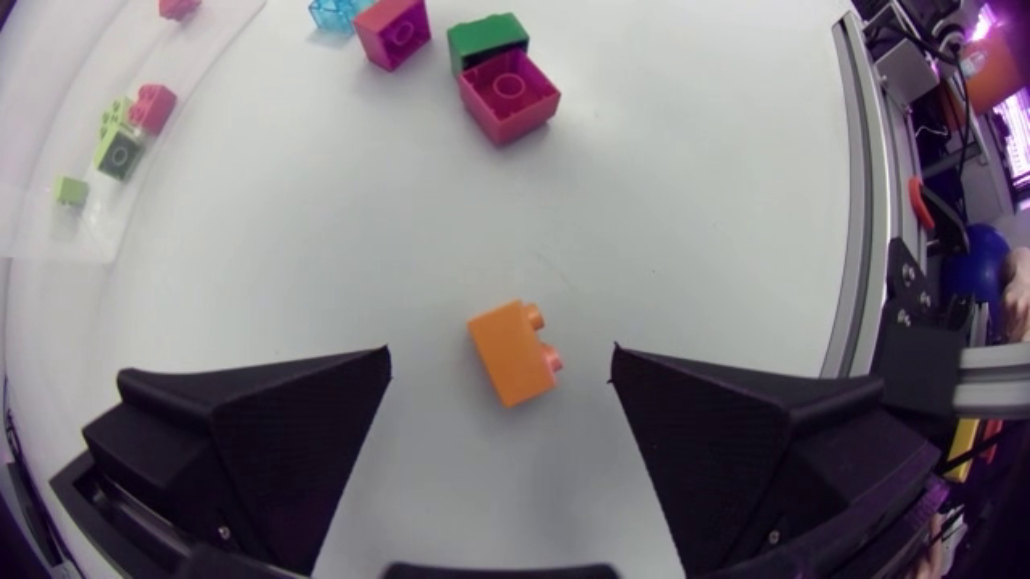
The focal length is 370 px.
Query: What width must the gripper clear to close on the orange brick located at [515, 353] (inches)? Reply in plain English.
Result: Edge to edge, the orange brick located at [515, 353] spans 0.8in.
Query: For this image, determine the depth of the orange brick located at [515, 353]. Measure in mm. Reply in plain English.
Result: In this image, the depth of the orange brick located at [515, 353] is roughly 115mm.
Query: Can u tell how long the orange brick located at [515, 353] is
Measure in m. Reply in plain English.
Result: Along its longest axis, the orange brick located at [515, 353] measures 0.032m.
